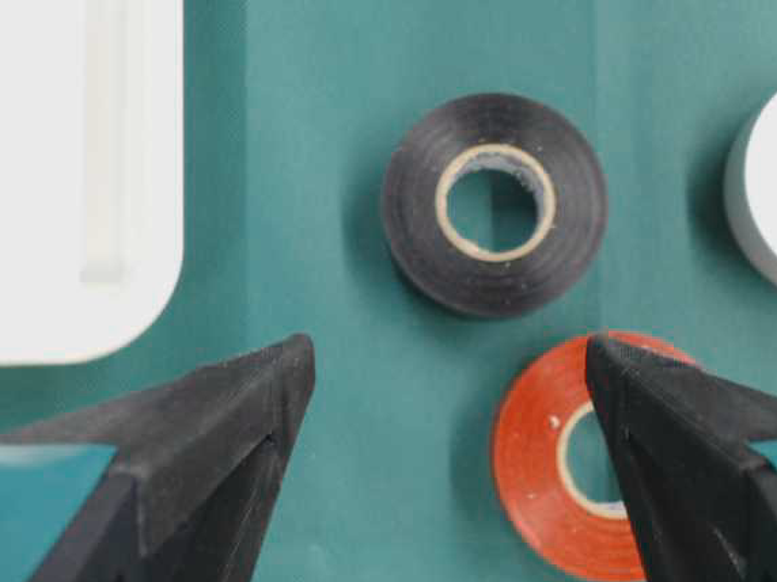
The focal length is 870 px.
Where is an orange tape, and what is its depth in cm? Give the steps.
Location: (584, 536)
Edges: (530, 365), (581, 576)
Size in the image = sqrt((581 - 530)**2 + (576 - 365)**2) = 217 px
Actual size ~ 6.3 cm
Distance = focal length * actual size / size in the image = 870 * 6.3 / 217 = 25.3 cm
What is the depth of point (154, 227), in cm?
23.7
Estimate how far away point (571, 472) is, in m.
0.27
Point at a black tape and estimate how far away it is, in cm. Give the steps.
Location: (481, 288)
Edges: (414, 126), (572, 284)
Size in the image = sqrt((572 - 414)**2 + (284 - 126)**2) = 223 px
Actual size ~ 6.8 cm
Distance = focal length * actual size / size in the image = 870 * 6.8 / 223 = 26.5 cm
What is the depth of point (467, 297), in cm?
26.0
